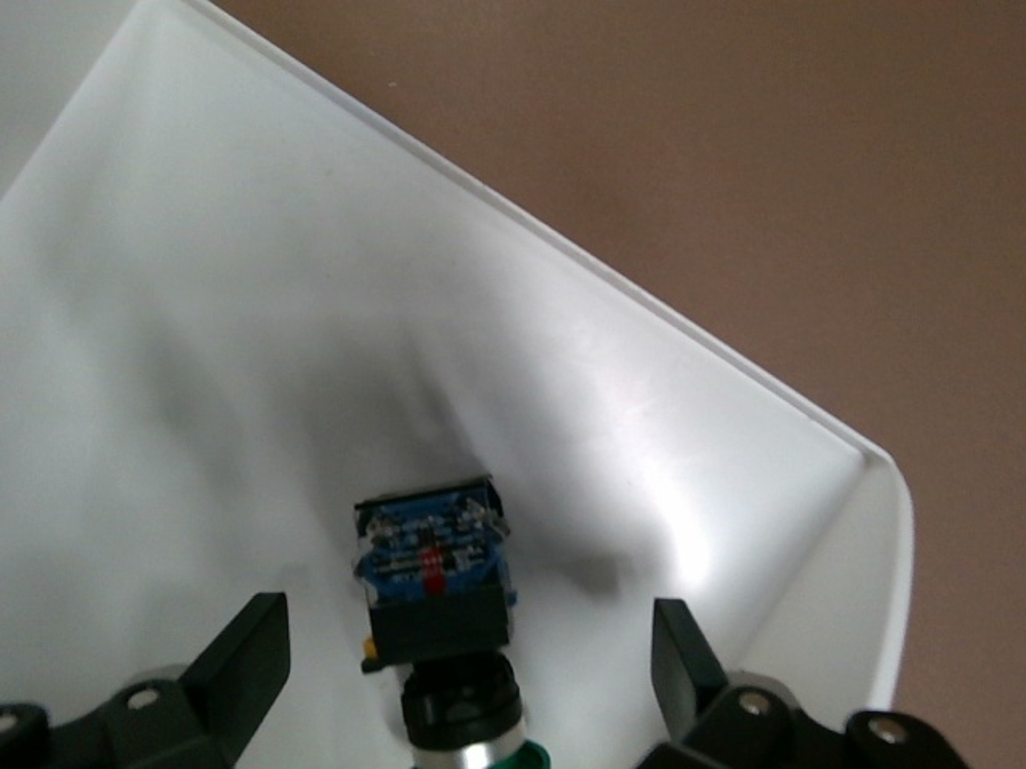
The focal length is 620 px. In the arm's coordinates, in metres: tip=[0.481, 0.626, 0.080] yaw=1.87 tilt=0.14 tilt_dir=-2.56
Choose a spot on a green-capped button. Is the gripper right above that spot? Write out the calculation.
Green-capped button: at (441, 619)
Going straight down, the gripper lands at: (476, 612)
Offset right in the image ≈ -0.006 m
Offset up in the image ≈ 0.005 m
Image right, in the arm's axes = (cos(yaw), sin(yaw)) = (cos(1.87), sin(1.87)) = (-0.295, 0.956)
Image up, in the arm's axes = (-sin(yaw), cos(yaw)) = (-0.956, -0.295)
Move = offset right * image right + offset up * image up = -0.006 * (-0.295, 0.956) + 0.005 * (-0.956, -0.295) = (-0.003, -0.007) m
Goal = tip + move = (0.481, 0.626) + (-0.003, -0.007) = (0.478, 0.619) m
Length of the move = sqrt((-0.003)^2 + (-0.007)^2) = 0.008 m
Lined up (within 0.02 m)? 0.008 < 0.02, so yes
